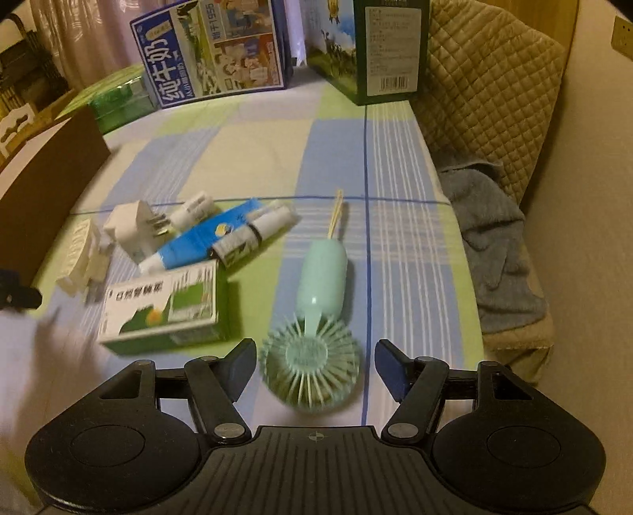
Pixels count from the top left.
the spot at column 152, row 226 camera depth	24.9 cm
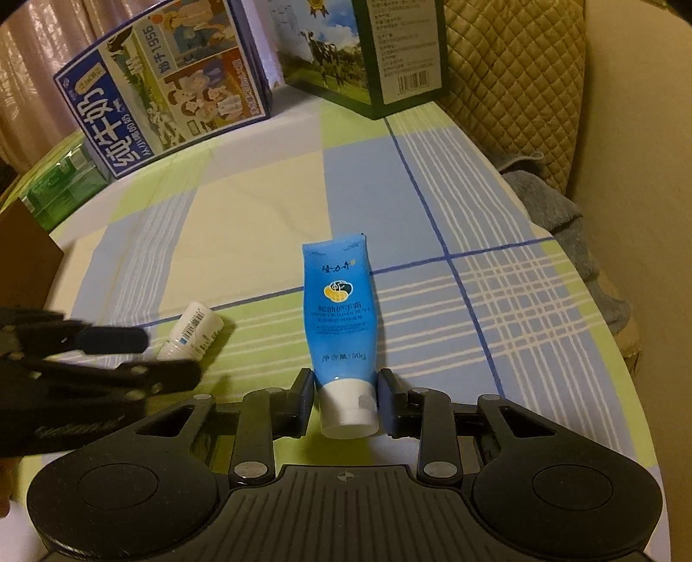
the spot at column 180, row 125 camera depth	36.4 cm
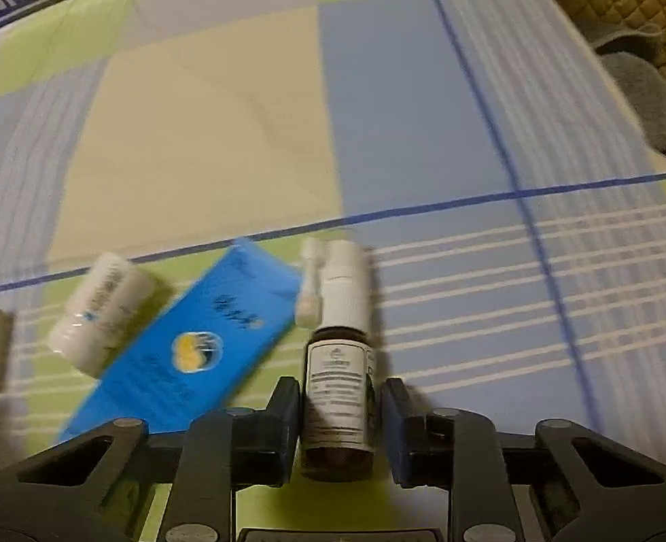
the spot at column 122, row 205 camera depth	23.4 cm
